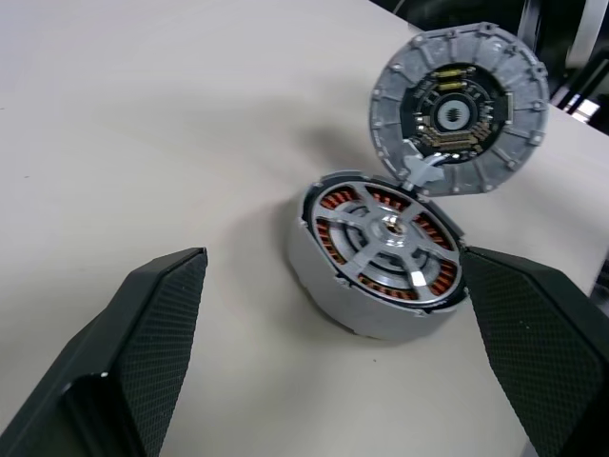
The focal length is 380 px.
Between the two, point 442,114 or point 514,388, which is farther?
point 442,114

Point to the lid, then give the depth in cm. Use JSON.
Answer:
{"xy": [460, 109], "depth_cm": 18.9}

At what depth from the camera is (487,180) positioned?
0.628 feet

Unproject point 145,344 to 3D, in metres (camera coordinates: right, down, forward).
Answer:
(-0.027, 0.019, 0.064)

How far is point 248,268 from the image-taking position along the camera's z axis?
171 millimetres

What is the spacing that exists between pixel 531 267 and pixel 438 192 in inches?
5.15

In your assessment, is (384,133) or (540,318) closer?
(540,318)

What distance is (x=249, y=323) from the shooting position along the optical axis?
15.2cm

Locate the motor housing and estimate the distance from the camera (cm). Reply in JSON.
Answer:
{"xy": [327, 296], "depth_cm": 16.0}

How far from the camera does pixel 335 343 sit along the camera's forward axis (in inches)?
6.27

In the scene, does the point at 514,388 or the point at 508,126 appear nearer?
the point at 514,388

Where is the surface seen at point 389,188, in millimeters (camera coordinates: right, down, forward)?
(46, -23, 204)

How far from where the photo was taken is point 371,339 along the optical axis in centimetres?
16.7

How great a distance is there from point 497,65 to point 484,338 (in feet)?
0.46

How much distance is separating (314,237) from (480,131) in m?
0.10

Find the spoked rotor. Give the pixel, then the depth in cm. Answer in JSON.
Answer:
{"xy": [385, 234], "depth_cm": 17.9}

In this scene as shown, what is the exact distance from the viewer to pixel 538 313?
6.9cm

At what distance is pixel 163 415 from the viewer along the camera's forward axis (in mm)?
72

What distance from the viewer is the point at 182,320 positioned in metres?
0.08

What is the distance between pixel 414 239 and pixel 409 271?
0.02 meters
